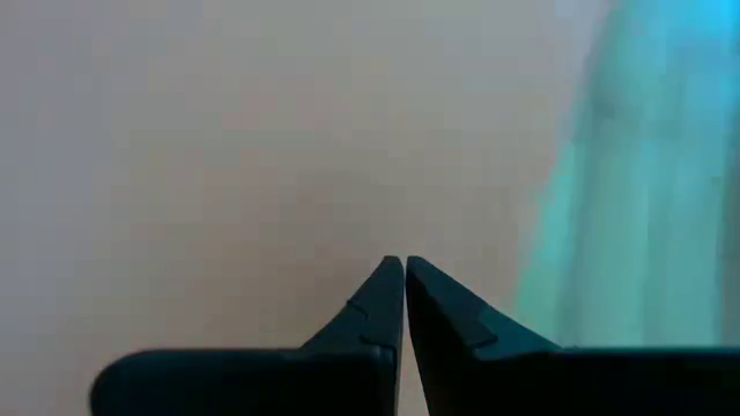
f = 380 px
> At what distance from the camera does the surface at (663, 327) appear? No need to be exact. Answer in a sentence.
Its depth is about 16 centimetres.
> How much distance separates the camera from the surface at (304, 138)? No need to be exact. Tell me briefly.
Looks like 12 centimetres.
> Compute the depth of the surface at (318, 153) in camera coordinates. No need to be exact. Tell me briefly.
Roughly 12 centimetres from the viewpoint.
> Along the viewing direction, how far away is the surface at (342, 218)? No need to be exact. Tell me briefly.
12 centimetres or so.
